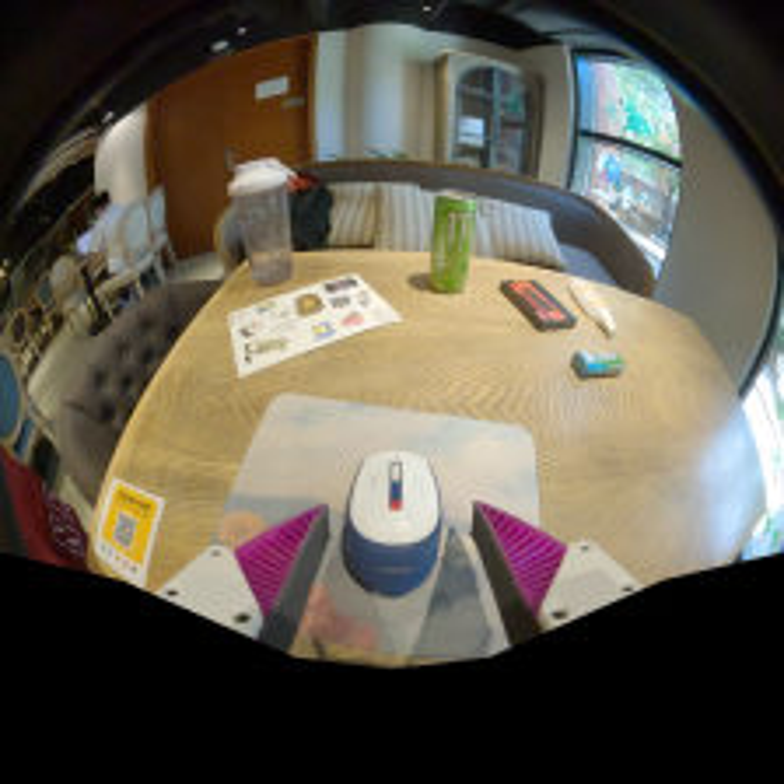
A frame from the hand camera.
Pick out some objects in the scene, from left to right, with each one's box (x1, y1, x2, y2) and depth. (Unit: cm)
1. grey mouse pad: [217, 396, 539, 658], 26.3 cm
2. clear plastic tumbler: [228, 158, 294, 287], 33.6 cm
3. white sticker sheet: [228, 273, 402, 378], 37.8 cm
4. black backpack: [290, 182, 332, 252], 109.9 cm
5. striped cushion: [326, 182, 378, 248], 112.8 cm
6. blue and white computer mouse: [343, 452, 441, 598], 18.6 cm
7. striped cushion: [374, 182, 497, 259], 104.7 cm
8. green drink can: [430, 189, 476, 294], 34.8 cm
9. striped cushion: [480, 200, 567, 270], 104.0 cm
10. black and red box: [500, 280, 578, 329], 42.1 cm
11. white marker pen: [567, 280, 616, 336], 45.6 cm
12. blue and green battery: [570, 354, 626, 378], 32.0 cm

